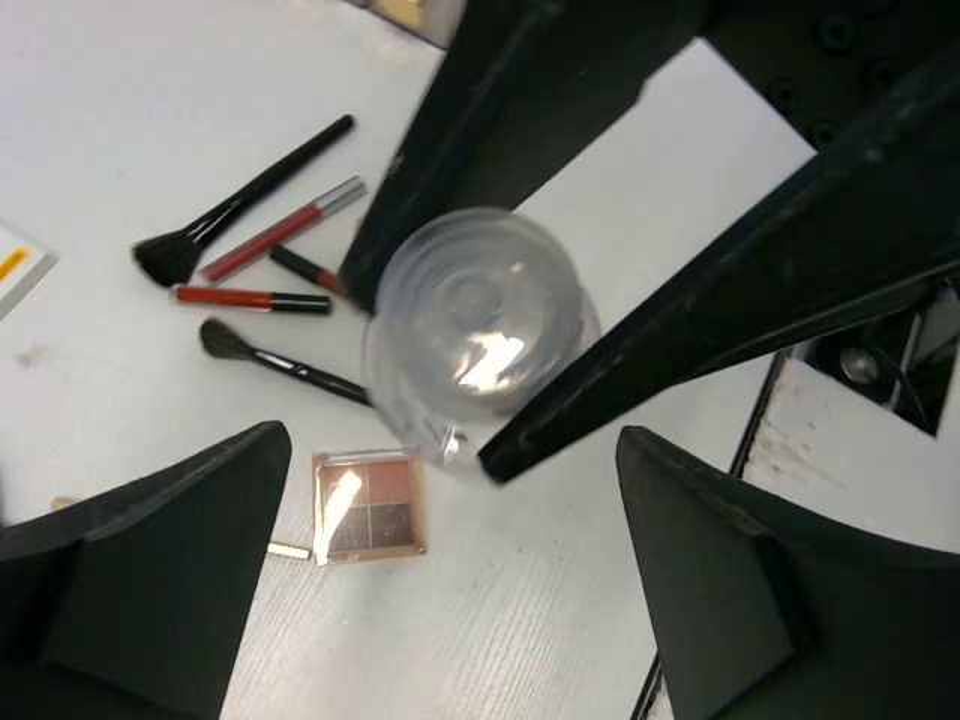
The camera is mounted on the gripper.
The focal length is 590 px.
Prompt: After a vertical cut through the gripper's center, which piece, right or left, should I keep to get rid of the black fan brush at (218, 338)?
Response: right

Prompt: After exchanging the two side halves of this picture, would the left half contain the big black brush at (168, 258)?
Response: no

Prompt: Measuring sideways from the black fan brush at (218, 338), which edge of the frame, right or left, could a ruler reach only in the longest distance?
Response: right

